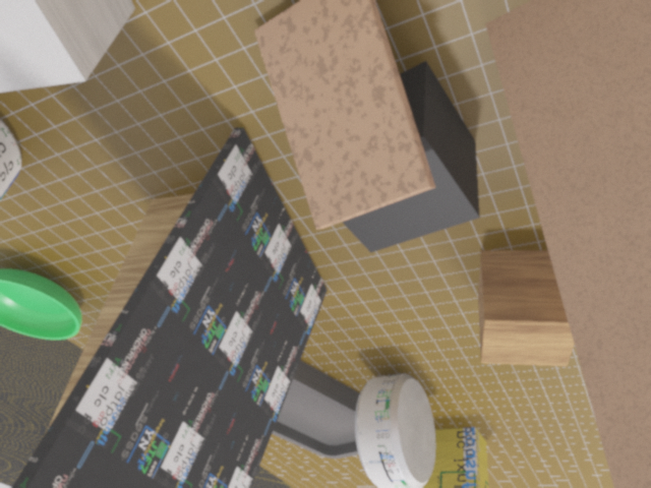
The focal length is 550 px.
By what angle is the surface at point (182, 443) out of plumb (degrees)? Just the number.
11
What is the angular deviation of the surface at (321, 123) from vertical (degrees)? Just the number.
43
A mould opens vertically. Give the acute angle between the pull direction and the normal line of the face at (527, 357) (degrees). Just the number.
0
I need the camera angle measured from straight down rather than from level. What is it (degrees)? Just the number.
51
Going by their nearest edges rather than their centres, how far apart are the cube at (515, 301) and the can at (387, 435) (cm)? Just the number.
10.1
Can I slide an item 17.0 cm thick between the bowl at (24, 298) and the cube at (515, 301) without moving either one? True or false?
True.
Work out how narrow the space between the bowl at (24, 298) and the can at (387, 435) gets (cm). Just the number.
21.8
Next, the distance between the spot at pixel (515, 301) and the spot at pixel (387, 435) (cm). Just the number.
15.8
